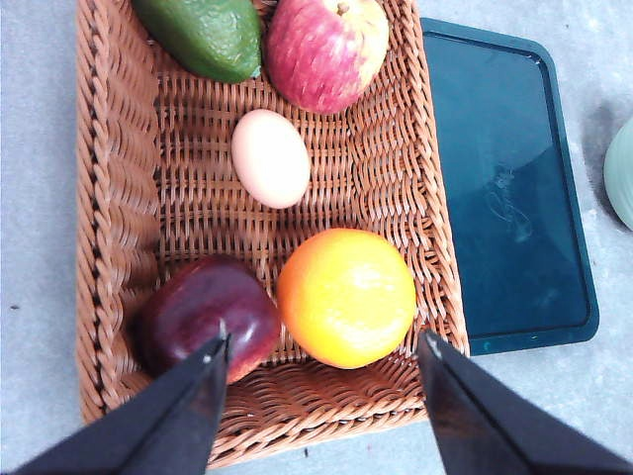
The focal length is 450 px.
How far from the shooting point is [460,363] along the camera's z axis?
10.5 cm

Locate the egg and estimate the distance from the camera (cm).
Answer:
(269, 157), 25.1 cm

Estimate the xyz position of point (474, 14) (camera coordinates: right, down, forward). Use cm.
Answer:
(13.1, -20.2, 41.0)

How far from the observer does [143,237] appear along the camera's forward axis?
23.9 centimetres

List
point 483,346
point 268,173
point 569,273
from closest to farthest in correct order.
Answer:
1. point 268,173
2. point 483,346
3. point 569,273

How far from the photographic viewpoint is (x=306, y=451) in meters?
0.278

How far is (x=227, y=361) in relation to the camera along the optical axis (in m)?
0.119

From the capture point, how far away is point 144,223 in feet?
0.792

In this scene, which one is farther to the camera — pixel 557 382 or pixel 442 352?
pixel 557 382

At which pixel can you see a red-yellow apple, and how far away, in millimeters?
(326,50), 249 millimeters

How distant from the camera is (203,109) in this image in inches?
11.14

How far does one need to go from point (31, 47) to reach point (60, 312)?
15.6 cm

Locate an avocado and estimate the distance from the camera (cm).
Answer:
(203, 34), 24.5 cm

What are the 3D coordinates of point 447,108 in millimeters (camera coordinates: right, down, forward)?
(98, -106, 373)

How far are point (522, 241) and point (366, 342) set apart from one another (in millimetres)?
209

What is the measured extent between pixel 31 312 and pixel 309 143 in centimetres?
19.0

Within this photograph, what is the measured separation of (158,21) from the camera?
24.7 centimetres

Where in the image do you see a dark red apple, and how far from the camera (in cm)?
(209,312), 20.2 cm

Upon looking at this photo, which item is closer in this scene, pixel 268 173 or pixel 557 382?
pixel 268 173

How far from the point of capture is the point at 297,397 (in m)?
0.237

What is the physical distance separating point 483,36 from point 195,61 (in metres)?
0.265
